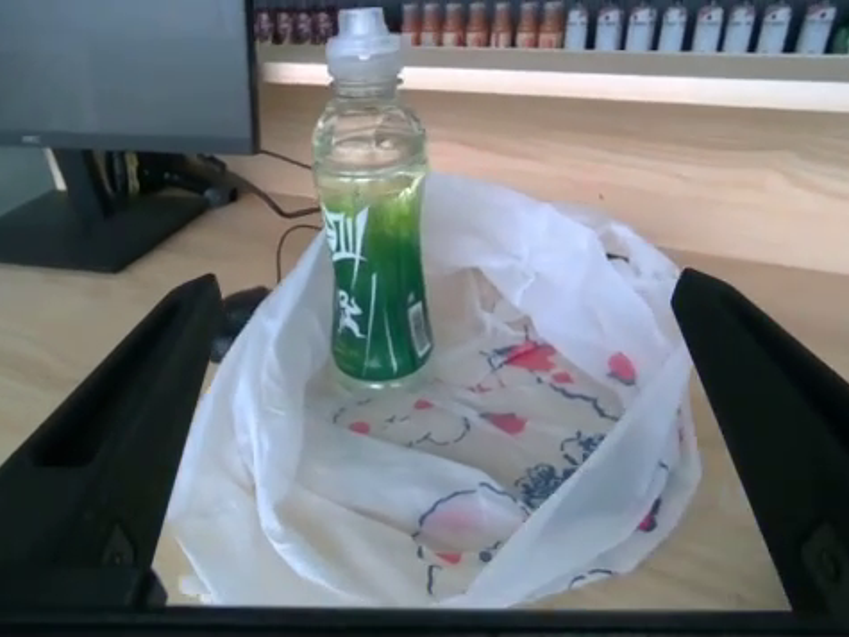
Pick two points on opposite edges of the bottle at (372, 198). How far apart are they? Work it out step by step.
Actual size ≈ 5.8 cm
Edges: (320, 203), (422, 194)
Size in pixels = √((422 − 320)² + (203 − 194)²) = 102 px
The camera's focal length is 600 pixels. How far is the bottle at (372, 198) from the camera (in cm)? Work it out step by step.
Depth = focal length × actual size ÷ size in pixels = 600 × 5.8 ÷ 102 = 34.1 cm
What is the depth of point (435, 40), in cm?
184.1
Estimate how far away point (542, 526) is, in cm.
27.0
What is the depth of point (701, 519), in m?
0.307
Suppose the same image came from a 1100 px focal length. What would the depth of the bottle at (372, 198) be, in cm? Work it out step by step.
Depth = focal length × actual size ÷ size in pixels = 1100 × 5.8 ÷ 102 = 62.5 cm
